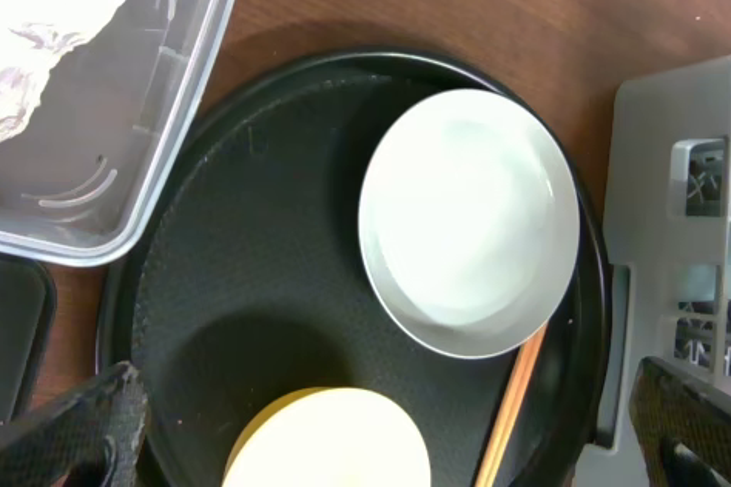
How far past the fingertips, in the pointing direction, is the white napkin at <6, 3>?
approximately 17.0 cm
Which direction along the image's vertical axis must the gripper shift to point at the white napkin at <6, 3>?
up
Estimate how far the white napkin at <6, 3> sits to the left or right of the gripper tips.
17.4 cm left
